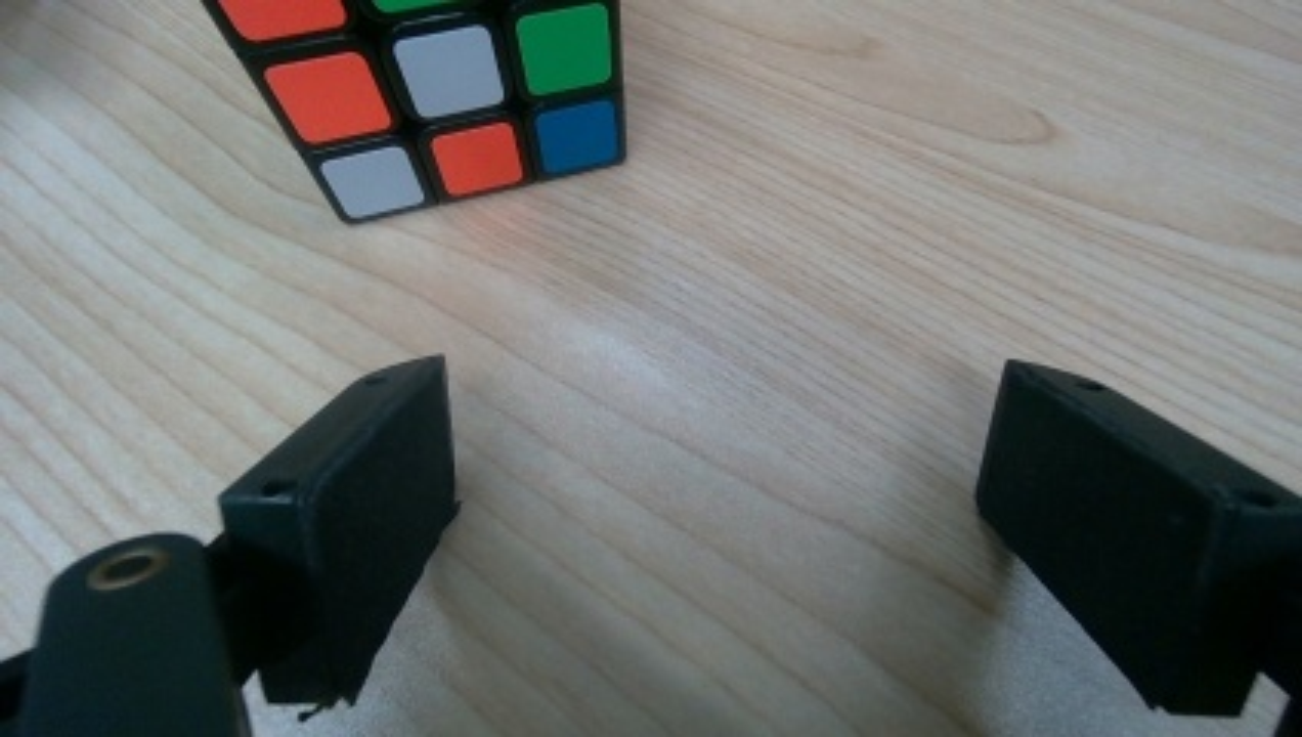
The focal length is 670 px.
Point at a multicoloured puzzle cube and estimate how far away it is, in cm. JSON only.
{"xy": [437, 96], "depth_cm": 10.6}
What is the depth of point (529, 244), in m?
0.12
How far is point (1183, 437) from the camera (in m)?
0.07
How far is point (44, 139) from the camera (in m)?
0.14
